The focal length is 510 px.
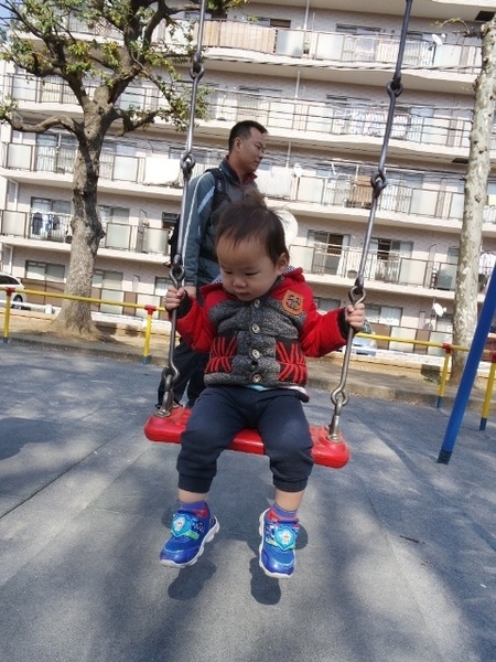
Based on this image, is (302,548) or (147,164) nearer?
(302,548)

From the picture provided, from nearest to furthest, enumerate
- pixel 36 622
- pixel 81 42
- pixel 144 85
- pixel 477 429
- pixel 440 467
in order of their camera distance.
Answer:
pixel 36 622 < pixel 440 467 < pixel 477 429 < pixel 81 42 < pixel 144 85

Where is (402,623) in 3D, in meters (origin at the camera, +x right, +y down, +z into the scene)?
(0.49, 0.92, 1.61)

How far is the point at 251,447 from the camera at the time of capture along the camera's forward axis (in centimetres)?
157

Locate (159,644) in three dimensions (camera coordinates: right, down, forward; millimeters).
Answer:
(-243, 859, 1393)

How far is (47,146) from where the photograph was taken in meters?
15.6

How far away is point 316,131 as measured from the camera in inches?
590

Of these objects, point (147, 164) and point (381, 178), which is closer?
point (381, 178)

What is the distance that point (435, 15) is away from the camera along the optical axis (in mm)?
14727

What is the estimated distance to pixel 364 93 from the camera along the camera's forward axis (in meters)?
15.1

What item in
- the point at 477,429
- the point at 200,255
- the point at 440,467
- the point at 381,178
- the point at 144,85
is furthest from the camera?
the point at 144,85

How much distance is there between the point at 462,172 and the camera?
1526 cm

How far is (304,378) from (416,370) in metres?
9.33

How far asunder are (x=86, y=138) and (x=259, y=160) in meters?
6.99

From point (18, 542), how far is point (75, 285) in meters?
7.61

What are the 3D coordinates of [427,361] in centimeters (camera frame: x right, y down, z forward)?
(474, 80, 1347)

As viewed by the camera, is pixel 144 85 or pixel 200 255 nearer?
pixel 200 255

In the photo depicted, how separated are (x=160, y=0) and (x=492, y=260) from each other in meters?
11.7

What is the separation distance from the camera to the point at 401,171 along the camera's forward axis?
15.2 m

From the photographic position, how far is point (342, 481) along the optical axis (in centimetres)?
289

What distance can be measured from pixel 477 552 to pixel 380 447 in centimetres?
164

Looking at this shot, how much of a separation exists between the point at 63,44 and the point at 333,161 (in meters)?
9.22

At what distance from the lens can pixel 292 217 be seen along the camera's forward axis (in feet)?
6.47
